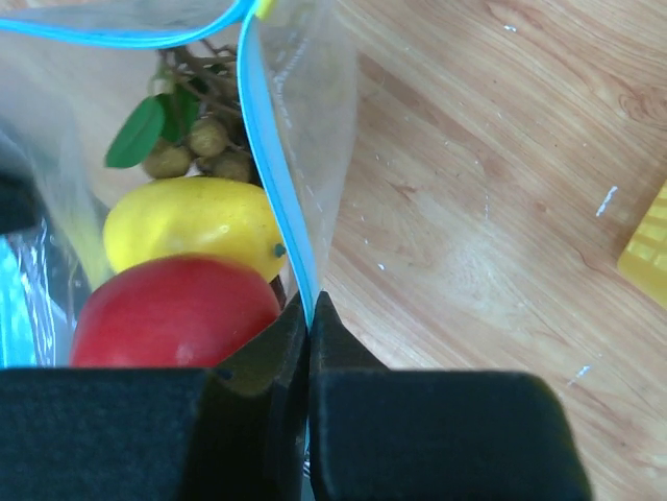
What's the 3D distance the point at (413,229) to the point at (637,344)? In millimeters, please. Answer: around 204 millimeters
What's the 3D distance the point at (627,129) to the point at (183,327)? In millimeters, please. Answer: around 348 millimeters
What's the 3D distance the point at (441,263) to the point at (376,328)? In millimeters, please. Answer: around 84 millimeters
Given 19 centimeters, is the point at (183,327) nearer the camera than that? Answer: yes
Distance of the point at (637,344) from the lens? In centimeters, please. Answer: around 32.8 centimeters
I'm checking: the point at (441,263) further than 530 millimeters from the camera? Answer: no
